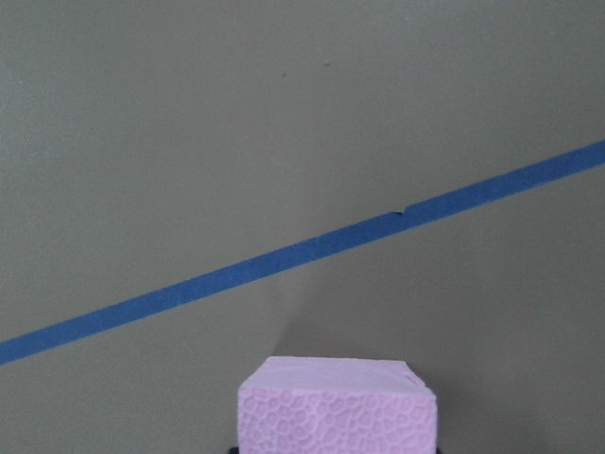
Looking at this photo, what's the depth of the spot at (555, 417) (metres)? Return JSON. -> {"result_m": 0.187}
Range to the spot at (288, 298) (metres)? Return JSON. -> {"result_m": 0.200}
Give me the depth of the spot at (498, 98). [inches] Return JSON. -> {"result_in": 7.9}
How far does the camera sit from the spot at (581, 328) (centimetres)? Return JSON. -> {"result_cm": 19.0}
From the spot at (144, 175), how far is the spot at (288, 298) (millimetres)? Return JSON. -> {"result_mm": 90}
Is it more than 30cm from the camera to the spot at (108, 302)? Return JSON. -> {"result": false}
